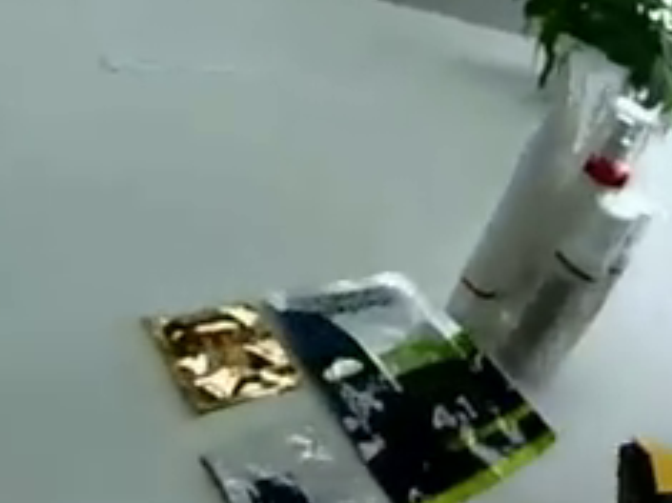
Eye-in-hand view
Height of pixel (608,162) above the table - 0.133m
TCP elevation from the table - 0.120m
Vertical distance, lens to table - 0.222m
